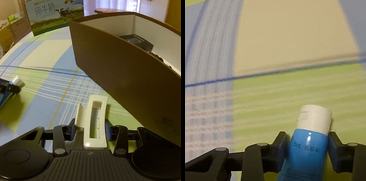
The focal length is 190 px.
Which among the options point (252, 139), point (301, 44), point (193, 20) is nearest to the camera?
point (252, 139)

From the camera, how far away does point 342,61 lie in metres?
0.203

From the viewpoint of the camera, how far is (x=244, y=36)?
24.1 centimetres

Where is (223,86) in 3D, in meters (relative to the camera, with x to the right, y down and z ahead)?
(-0.060, -0.004, 0.211)

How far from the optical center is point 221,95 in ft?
0.674

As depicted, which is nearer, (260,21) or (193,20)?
(260,21)

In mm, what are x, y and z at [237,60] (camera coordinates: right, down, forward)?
(-46, -36, 224)

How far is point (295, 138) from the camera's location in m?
0.145

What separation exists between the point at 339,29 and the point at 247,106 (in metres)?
0.147

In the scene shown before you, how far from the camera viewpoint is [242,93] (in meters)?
0.203

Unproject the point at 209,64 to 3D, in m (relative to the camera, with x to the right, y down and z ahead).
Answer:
(-0.083, -0.032, 0.228)

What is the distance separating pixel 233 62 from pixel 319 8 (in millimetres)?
140

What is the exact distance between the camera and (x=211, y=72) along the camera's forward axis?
0.728ft

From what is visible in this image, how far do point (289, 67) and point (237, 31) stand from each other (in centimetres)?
9.5

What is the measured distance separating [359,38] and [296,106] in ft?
0.392

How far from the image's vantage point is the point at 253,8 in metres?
0.266

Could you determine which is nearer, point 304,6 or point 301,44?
point 301,44

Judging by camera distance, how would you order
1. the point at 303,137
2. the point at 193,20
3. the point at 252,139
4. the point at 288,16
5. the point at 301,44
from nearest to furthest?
1. the point at 303,137
2. the point at 252,139
3. the point at 301,44
4. the point at 288,16
5. the point at 193,20

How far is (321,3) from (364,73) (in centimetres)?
12.9

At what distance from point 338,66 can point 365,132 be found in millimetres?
78

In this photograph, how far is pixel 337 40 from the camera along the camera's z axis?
0.710 ft

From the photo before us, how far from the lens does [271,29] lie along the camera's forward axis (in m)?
0.239

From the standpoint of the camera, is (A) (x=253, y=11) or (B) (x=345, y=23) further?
(A) (x=253, y=11)
